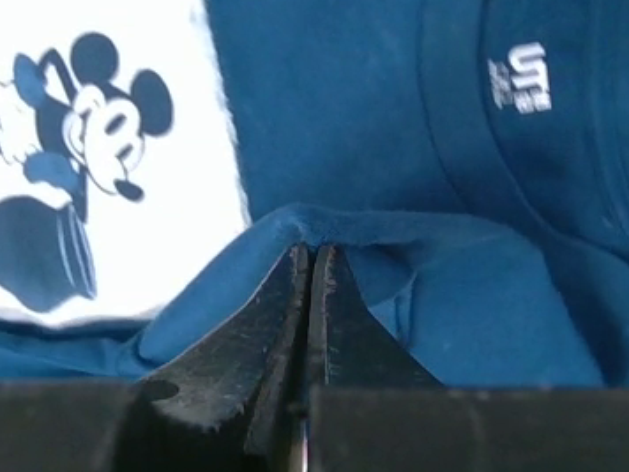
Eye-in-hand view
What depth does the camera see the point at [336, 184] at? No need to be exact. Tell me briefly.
Around 28 cm.
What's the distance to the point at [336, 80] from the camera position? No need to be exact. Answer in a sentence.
The camera is 26 cm from the point at [336, 80].
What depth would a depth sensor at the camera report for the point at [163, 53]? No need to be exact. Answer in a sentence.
I'd say 29 cm.
